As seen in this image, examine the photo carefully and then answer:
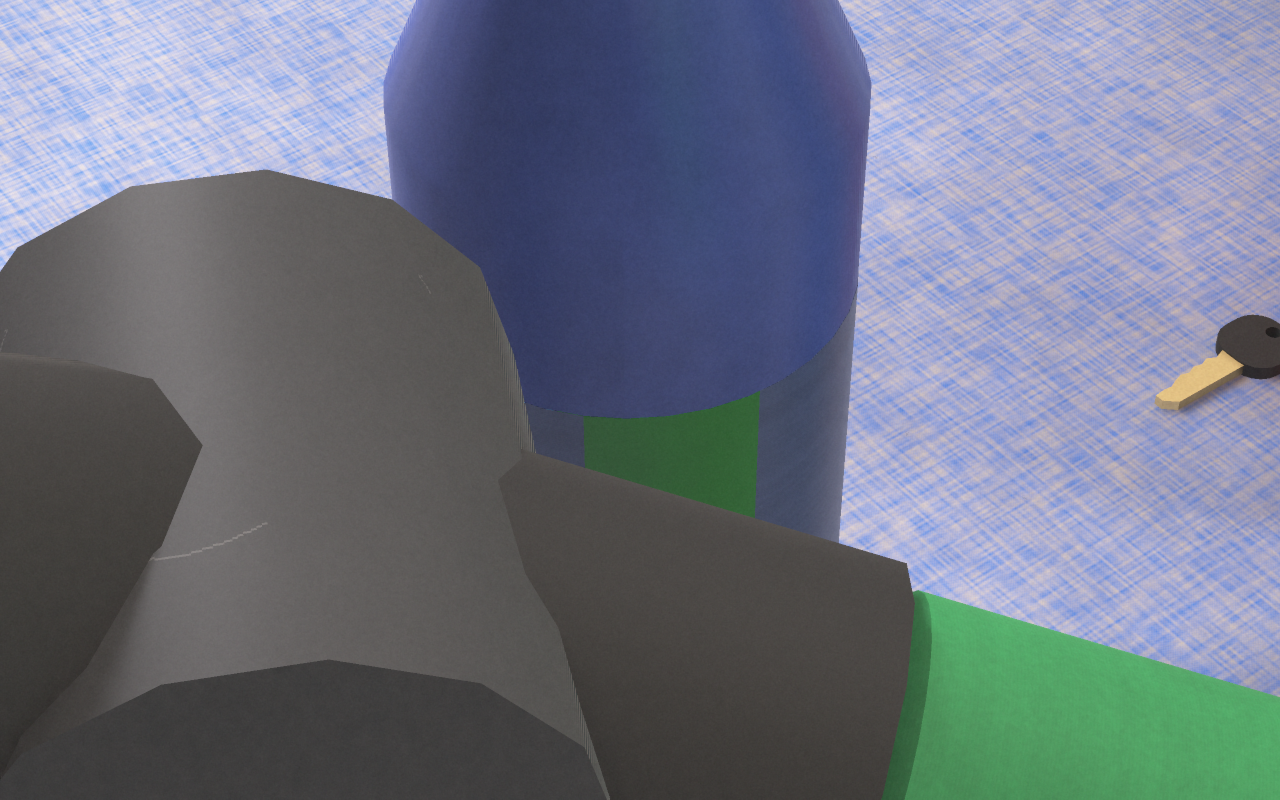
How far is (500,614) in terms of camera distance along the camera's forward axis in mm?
254

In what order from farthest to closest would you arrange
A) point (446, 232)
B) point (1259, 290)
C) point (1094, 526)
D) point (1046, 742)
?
point (1259, 290) > point (1094, 526) > point (446, 232) > point (1046, 742)

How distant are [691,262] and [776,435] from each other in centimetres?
4.5

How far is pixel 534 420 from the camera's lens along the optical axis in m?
0.388

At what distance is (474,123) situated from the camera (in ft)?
1.184

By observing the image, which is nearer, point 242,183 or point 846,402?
point 242,183

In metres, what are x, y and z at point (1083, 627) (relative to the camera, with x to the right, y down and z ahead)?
(0.098, 0.051, 0.551)

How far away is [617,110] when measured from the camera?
1.156 ft

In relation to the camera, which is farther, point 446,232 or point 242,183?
point 446,232

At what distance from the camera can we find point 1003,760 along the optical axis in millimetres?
269

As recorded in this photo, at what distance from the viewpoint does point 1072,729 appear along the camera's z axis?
273 mm

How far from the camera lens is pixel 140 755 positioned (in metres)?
0.240

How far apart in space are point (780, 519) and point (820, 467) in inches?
0.45

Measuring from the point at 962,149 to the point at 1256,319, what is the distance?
0.326ft

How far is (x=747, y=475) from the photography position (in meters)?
0.399

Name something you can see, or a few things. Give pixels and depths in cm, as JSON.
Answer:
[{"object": "key", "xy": [1235, 357], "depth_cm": 60.9}]

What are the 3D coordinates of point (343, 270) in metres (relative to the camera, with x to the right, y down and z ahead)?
(-0.034, -0.015, 0.282)

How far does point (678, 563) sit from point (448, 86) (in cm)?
11.7
